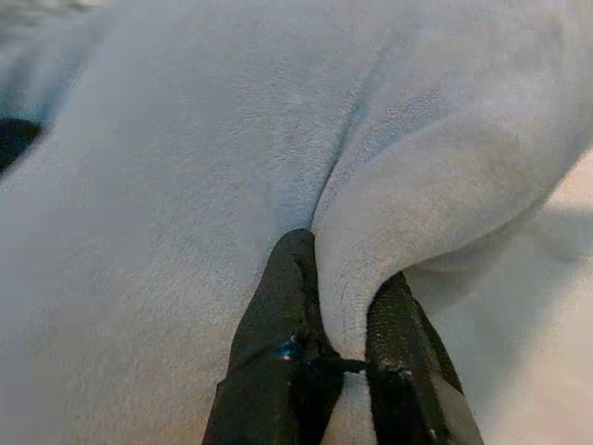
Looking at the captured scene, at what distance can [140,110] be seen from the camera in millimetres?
117

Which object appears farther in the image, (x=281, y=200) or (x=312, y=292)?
(x=281, y=200)

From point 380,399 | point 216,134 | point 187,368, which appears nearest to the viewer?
point 380,399

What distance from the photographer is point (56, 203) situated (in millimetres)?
112

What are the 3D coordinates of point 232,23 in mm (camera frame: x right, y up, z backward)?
(-20, 62, -118)

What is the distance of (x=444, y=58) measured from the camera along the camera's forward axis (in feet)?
0.32

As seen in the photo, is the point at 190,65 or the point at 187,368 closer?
the point at 187,368

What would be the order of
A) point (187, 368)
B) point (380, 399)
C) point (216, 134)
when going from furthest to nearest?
point (216, 134) → point (187, 368) → point (380, 399)

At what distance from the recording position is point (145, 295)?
9.2cm

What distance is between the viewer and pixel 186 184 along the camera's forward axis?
0.10 m

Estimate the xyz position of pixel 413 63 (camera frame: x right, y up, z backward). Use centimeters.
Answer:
(3.2, 4.2, -9.9)

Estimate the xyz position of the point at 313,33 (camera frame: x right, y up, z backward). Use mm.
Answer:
(5, 56, -111)

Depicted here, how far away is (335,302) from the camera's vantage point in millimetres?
63

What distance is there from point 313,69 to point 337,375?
83mm

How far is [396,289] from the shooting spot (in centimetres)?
6.7

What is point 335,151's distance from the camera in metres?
0.10

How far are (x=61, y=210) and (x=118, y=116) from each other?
34mm

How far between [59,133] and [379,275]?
120 millimetres

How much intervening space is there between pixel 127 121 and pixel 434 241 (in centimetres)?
9.8

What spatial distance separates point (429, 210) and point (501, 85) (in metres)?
0.05

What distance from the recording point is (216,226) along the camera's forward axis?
100 millimetres

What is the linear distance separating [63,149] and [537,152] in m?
0.14

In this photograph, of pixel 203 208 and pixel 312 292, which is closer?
pixel 312 292
